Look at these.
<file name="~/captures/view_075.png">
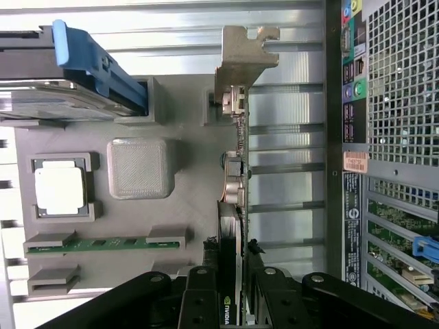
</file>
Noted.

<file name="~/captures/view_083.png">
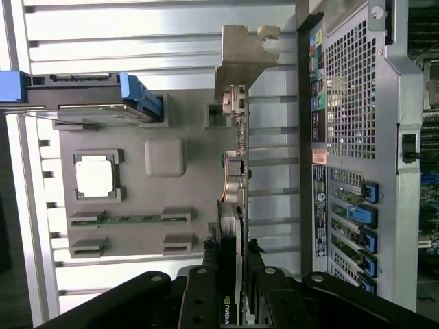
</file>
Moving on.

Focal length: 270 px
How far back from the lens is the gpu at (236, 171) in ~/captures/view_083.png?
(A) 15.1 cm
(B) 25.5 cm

A

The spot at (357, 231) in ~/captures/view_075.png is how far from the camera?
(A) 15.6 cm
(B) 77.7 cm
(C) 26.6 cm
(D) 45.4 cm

C

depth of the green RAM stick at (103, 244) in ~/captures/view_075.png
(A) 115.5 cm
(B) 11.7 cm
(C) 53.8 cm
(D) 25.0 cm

D

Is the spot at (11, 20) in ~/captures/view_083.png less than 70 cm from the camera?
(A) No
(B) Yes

B

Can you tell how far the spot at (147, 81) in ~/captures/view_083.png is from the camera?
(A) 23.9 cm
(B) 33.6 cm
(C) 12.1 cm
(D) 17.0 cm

B

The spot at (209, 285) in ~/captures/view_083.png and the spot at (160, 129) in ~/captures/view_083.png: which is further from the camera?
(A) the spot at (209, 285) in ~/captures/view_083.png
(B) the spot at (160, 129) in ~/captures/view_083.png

B

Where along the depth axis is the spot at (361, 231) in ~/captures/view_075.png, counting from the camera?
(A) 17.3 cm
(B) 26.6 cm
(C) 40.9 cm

B

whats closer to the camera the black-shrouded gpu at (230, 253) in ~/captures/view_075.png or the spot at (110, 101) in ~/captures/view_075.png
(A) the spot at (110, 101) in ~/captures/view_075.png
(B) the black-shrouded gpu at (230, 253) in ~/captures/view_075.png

B

